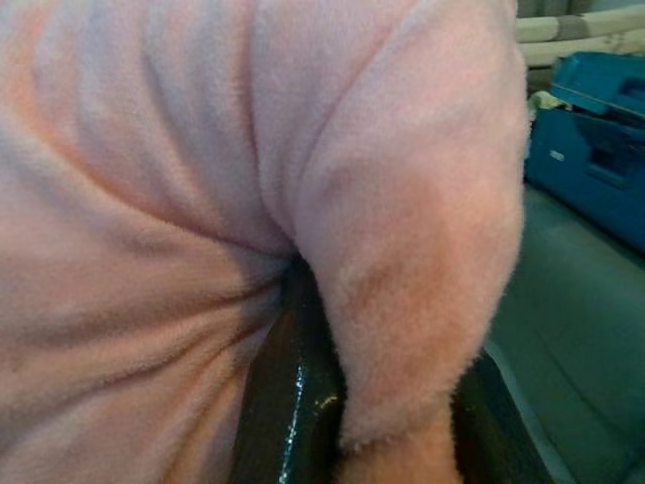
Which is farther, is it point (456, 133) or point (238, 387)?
point (238, 387)

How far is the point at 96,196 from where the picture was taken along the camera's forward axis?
0.081 meters

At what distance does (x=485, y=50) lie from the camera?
0.067m

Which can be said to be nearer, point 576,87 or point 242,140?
point 242,140

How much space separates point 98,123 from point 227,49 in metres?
0.032

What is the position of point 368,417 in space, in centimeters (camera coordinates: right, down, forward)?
(0.6, 2.5, 5.7)

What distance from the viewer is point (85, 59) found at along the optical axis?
84 mm

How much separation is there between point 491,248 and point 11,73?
0.102m

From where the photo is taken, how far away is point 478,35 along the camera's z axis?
0.067 m

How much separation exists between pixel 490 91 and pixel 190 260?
6.4 centimetres

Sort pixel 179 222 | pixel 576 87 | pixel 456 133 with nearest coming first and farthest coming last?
pixel 456 133
pixel 179 222
pixel 576 87

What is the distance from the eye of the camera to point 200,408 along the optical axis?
84 mm

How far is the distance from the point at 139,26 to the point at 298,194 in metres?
0.048

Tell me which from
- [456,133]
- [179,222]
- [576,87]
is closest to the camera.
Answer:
[456,133]

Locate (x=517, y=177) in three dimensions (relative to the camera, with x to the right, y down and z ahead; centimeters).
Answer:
(3.1, -1.0, 6.4)

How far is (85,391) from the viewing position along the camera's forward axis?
79 millimetres

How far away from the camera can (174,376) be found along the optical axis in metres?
0.084

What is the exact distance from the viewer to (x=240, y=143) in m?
0.077

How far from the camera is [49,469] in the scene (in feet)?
0.252

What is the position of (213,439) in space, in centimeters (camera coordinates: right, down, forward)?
(-2.2, 4.0, 8.3)

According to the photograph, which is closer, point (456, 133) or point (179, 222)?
point (456, 133)

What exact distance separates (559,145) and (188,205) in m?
1.006

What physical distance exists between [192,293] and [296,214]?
30 mm
